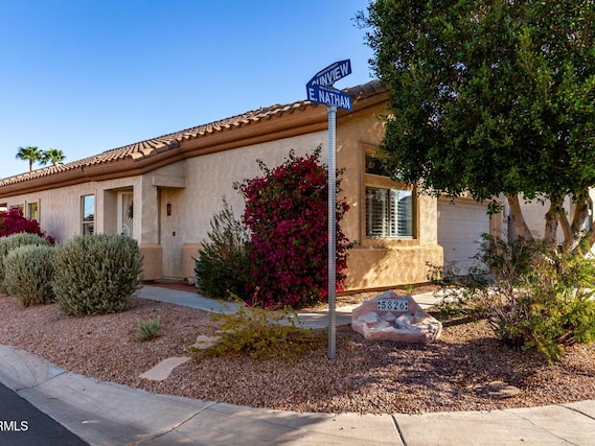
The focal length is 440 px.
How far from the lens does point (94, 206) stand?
12.8 meters

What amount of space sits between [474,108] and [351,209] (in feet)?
12.1

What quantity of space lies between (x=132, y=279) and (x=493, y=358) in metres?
5.90

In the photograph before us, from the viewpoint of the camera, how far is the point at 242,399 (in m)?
4.15

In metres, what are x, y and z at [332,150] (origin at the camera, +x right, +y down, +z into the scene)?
(0.39, -0.81, 4.92)

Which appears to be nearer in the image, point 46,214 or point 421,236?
point 421,236

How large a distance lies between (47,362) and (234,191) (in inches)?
226

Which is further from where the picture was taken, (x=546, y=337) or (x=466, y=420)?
(x=546, y=337)

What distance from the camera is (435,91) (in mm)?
6461

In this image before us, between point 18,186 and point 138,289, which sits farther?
point 18,186

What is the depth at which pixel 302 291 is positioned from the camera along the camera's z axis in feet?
26.0

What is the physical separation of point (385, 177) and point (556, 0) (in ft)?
16.1

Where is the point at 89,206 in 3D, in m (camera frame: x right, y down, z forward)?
(-6.50, -0.52, 13.47)

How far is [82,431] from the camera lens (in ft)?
12.3

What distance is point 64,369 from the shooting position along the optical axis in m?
5.33

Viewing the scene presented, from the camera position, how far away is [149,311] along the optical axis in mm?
7375

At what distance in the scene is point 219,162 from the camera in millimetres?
10860

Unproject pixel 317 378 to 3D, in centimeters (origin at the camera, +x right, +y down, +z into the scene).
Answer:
(20, 160, 448)

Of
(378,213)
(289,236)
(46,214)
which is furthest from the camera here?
(46,214)

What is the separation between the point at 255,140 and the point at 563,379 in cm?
740

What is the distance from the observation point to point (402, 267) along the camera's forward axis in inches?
405

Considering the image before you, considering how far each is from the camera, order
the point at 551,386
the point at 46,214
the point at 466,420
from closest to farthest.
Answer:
the point at 466,420 → the point at 551,386 → the point at 46,214

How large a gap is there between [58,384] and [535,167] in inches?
247
